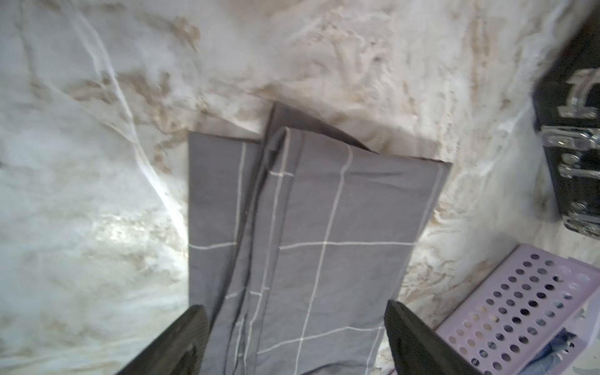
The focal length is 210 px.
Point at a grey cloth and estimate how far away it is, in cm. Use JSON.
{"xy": [309, 211], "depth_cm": 14.7}
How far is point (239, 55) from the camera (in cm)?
11.6
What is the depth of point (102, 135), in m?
0.107
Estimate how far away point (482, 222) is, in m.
0.259
